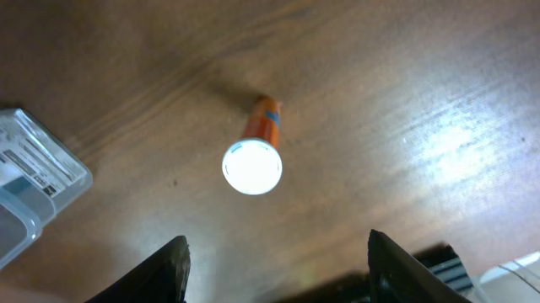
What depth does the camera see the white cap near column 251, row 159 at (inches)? Around 6.3 in
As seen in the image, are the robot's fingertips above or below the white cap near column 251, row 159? Below
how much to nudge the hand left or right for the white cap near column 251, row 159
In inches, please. 0.4 in to the left
